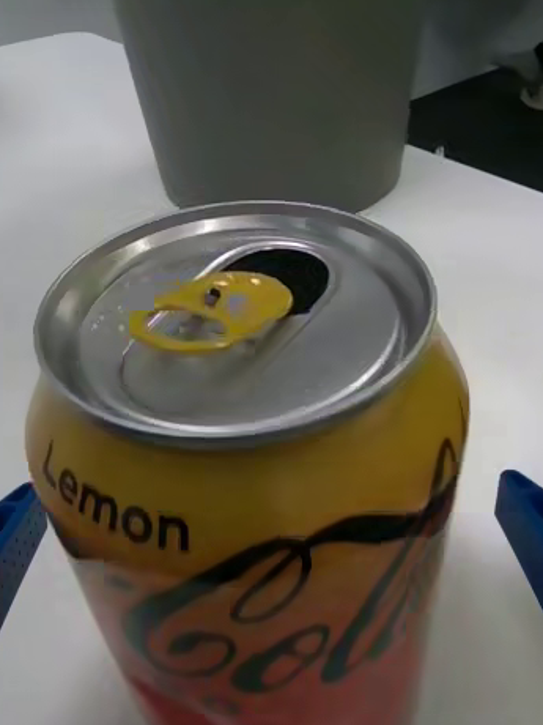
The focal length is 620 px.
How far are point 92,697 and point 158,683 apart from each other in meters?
0.088

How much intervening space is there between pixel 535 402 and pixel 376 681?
16.3 cm

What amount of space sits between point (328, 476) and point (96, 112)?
567 millimetres

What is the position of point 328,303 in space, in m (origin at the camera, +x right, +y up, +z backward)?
(0.008, 0.008, -0.085)

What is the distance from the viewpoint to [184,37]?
0.977 feet

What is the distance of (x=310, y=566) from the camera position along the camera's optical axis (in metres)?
0.073

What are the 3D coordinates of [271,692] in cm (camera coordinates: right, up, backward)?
(0.0, -4.7, -9.1)

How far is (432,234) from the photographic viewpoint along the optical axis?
13.45 inches

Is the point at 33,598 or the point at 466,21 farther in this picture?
the point at 466,21

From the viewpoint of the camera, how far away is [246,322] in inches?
3.22

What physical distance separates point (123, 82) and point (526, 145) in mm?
1974

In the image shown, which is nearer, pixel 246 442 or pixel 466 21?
pixel 246 442

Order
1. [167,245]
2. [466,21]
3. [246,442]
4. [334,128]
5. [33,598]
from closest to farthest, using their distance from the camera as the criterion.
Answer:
[246,442] < [167,245] < [33,598] < [334,128] < [466,21]

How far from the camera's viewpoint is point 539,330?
0.886ft

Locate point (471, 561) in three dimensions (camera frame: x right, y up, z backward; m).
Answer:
(0.060, -0.060, -0.190)

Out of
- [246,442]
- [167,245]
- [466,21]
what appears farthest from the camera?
[466,21]

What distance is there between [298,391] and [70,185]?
0.413m

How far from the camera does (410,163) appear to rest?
0.414 meters

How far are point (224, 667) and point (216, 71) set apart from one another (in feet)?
0.951

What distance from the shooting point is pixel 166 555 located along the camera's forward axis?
73mm

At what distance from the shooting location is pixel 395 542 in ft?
0.256

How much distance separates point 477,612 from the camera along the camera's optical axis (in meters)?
0.178

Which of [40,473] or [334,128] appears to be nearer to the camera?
[40,473]
